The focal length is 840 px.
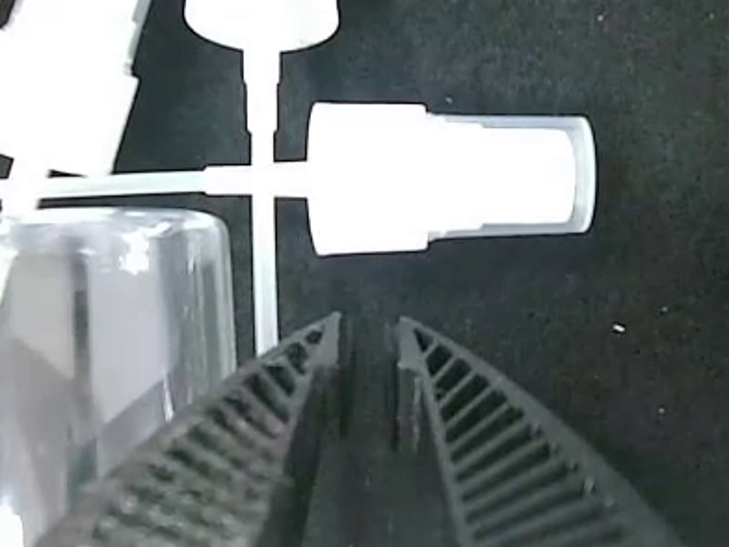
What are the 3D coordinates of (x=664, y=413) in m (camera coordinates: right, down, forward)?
(0.056, 0.026, 0.156)

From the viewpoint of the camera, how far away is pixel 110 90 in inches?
5.79

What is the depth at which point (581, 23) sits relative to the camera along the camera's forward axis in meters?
0.154

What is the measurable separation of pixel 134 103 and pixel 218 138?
18 mm

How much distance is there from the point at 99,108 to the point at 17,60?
0.048ft

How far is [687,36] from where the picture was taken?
15.2 centimetres

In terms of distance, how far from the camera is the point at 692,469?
0.156 m

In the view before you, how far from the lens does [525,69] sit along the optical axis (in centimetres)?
15.6

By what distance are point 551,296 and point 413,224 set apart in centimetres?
3.3

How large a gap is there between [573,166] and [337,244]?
43mm

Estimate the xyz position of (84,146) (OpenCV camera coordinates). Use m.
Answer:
(-0.048, -0.022, 0.147)

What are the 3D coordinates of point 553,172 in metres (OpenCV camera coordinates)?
(0.033, -0.018, 0.144)

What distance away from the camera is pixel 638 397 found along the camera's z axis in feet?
0.514

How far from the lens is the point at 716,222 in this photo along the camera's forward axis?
0.504ft

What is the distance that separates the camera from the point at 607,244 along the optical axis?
156 millimetres

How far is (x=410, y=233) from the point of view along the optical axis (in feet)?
0.472

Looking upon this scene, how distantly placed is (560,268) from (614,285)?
11 millimetres

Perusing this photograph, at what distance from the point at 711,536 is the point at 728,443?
18mm
